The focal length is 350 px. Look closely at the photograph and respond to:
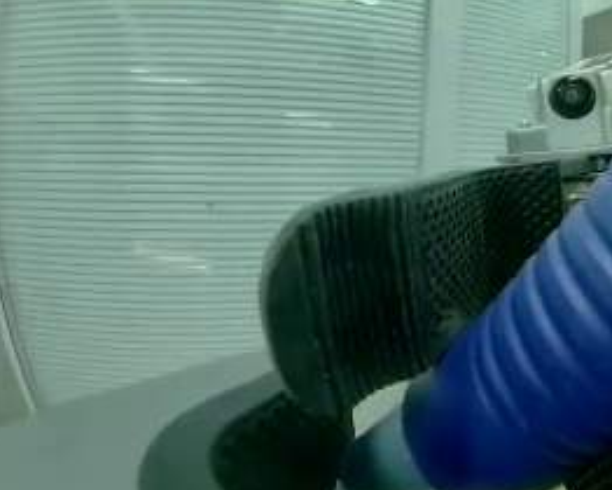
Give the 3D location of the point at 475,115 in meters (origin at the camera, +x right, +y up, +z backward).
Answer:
(0.461, 0.360, -0.857)

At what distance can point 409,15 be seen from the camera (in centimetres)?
77.9

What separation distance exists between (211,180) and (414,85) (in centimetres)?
58.3

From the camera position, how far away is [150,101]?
864mm

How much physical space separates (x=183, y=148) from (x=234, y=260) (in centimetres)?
30.9

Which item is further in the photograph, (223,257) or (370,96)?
(223,257)

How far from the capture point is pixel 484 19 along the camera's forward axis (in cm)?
76.9

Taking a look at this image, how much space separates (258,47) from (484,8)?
64.9 centimetres

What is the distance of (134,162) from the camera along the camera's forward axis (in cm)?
91.0

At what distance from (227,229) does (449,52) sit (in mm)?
760

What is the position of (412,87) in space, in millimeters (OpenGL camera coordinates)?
(264, 416, -840)

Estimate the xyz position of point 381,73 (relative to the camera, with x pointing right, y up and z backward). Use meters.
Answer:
(0.177, 0.443, -0.831)

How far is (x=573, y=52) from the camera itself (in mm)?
778

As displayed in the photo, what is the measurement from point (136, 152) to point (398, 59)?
71.6cm

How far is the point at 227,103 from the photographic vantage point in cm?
86.1

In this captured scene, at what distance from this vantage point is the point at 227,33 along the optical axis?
2.659ft

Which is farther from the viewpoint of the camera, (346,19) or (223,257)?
(223,257)

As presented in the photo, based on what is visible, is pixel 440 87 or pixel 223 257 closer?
pixel 440 87

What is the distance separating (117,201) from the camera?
0.94 m

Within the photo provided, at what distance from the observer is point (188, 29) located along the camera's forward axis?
80.9 cm

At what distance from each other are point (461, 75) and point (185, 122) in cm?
74.2
